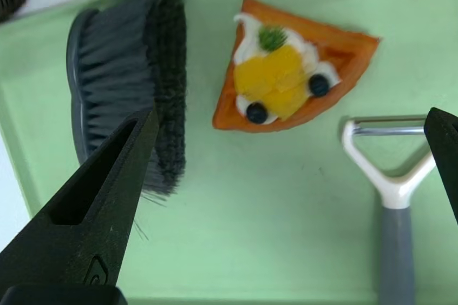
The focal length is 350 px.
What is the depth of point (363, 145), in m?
0.239
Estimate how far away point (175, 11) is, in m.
0.238
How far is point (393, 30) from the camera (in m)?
0.217
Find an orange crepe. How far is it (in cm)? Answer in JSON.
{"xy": [346, 47], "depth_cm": 19.5}
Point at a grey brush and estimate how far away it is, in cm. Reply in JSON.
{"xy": [128, 38], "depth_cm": 20.9}
